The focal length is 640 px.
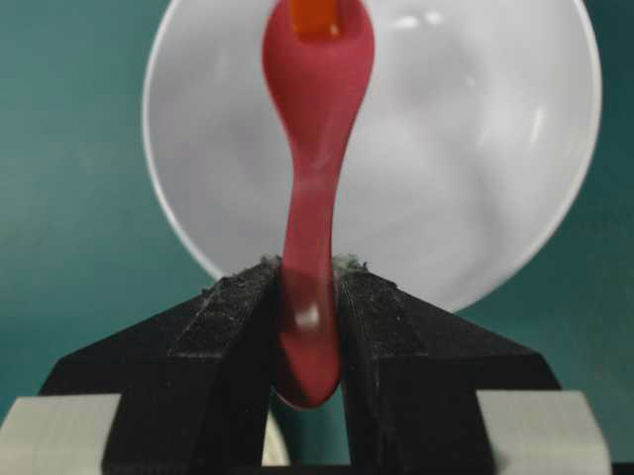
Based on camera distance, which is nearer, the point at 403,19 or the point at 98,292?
the point at 403,19

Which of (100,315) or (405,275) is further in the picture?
(100,315)

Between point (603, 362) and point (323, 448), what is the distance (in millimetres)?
123

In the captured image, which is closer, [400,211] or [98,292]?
[400,211]

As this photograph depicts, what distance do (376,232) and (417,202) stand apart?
2.1cm

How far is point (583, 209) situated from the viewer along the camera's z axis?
0.26 meters

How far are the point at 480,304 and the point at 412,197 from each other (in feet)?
0.18

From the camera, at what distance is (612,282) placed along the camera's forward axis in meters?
0.26

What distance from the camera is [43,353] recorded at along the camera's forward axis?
0.33m

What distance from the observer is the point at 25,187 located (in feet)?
1.09

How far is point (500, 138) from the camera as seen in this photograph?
0.25 m

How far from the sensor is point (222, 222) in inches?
9.98

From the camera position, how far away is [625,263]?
256mm

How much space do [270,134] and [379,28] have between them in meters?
0.06

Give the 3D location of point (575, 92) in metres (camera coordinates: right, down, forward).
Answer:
(0.085, -0.050, 0.210)

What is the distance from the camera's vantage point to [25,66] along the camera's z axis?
335 mm

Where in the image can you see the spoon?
(316,129)

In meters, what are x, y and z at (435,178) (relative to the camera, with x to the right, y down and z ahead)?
(0.050, -0.028, 0.264)
